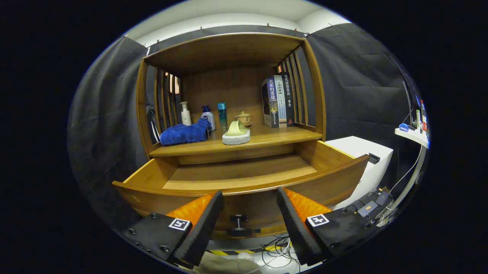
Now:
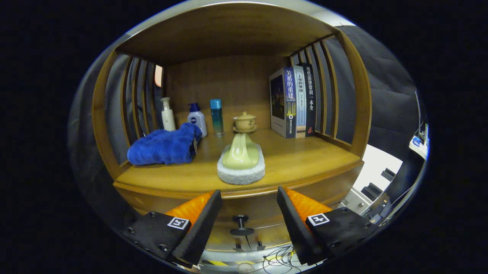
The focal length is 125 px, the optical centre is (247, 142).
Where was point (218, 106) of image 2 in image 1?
[223, 108]
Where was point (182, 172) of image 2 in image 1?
[200, 144]
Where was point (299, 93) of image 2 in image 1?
[278, 95]
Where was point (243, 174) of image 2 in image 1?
[235, 137]
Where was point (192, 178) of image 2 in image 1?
[207, 145]
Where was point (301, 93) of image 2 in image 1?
[281, 95]
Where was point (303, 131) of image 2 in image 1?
[285, 122]
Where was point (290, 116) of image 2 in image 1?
[273, 112]
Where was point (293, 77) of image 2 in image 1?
[274, 84]
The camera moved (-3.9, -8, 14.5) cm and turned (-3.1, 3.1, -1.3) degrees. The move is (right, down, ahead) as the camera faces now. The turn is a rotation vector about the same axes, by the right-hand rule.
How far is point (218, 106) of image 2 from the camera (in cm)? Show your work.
In image 1: (223, 108)
Lens distortion: too large to triangulate
Depth by eye ≈ 38.1 cm
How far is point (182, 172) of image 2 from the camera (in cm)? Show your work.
In image 1: (200, 144)
Lens distortion: too large to triangulate
Depth by eye ≈ 20.3 cm
